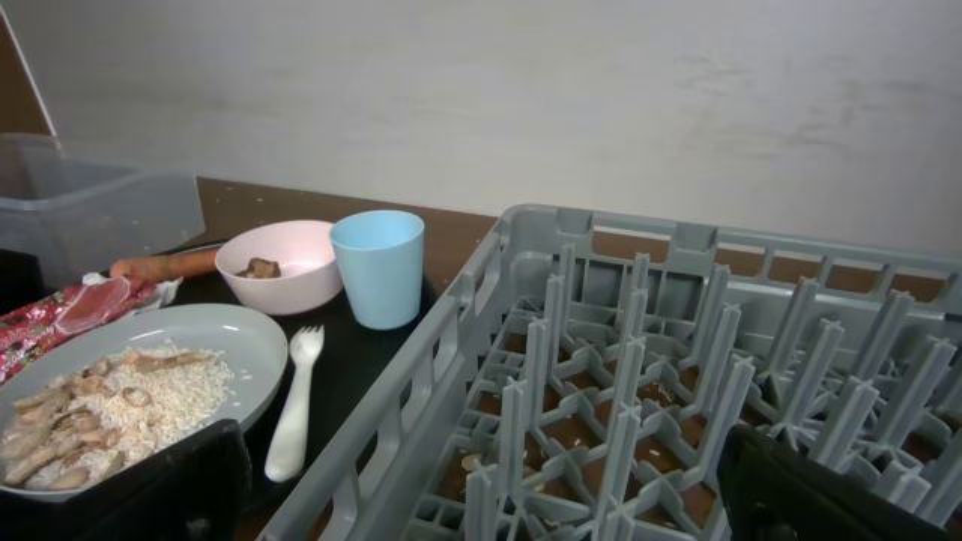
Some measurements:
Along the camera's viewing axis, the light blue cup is 38 cm out.
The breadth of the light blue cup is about 6 cm.
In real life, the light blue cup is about 10 cm long.
